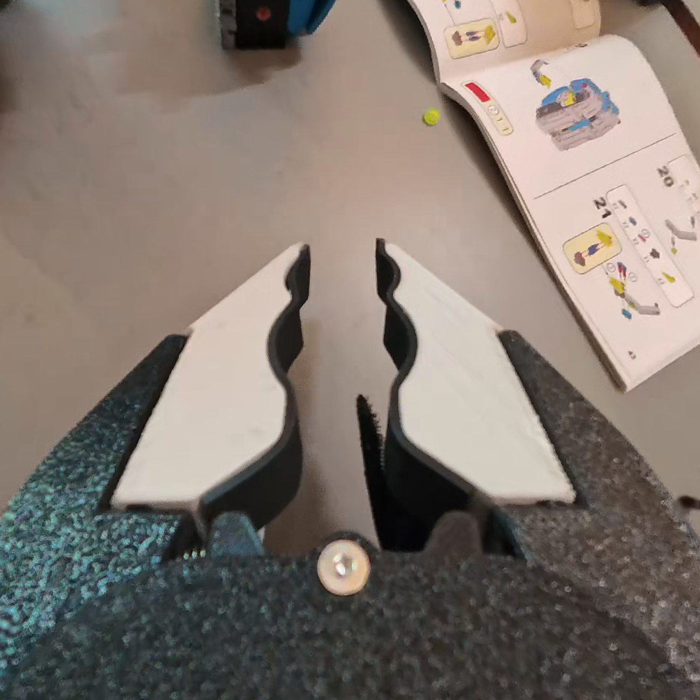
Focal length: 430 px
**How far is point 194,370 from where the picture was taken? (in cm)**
8.6

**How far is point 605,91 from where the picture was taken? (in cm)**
22.9

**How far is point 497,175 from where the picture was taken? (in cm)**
22.1

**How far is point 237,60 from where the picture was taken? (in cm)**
19.9

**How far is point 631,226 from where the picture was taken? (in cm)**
22.9

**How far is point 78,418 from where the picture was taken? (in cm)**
16.4

